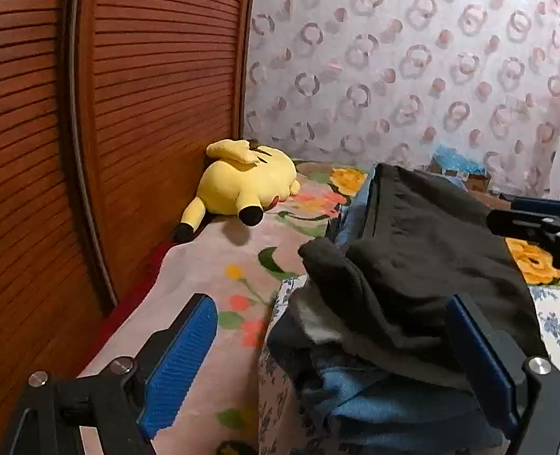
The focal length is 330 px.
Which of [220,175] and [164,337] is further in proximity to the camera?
[220,175]

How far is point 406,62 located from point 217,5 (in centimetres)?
127.3

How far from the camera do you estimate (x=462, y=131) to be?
1663 mm

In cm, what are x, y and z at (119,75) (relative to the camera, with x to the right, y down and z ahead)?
(-29.7, -26.4, 49.6)

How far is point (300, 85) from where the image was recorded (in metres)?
1.831

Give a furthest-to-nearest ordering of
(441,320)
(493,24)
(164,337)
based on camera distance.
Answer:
1. (493,24)
2. (441,320)
3. (164,337)

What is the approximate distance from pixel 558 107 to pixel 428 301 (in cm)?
213.0

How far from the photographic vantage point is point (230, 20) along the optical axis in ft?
2.762

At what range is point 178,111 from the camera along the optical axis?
731mm

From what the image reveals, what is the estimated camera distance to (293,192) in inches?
39.62

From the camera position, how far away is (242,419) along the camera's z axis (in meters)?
0.404

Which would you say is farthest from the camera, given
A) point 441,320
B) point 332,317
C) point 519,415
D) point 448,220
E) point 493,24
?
point 493,24

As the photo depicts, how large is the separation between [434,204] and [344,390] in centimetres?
18.7

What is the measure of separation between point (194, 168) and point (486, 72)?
168.1cm

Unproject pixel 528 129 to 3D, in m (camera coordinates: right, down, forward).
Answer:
(1.459, -0.584, 1.490)

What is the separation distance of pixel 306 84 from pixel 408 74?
23.66 inches

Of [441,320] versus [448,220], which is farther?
[448,220]

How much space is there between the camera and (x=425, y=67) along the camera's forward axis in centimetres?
157.4

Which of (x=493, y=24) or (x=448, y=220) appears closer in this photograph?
(x=448, y=220)

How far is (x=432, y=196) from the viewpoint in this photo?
0.267m

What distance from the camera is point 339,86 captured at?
1.772m

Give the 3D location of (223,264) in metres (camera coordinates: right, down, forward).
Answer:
(-0.122, 0.078, 0.693)

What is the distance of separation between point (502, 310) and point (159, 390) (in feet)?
0.580
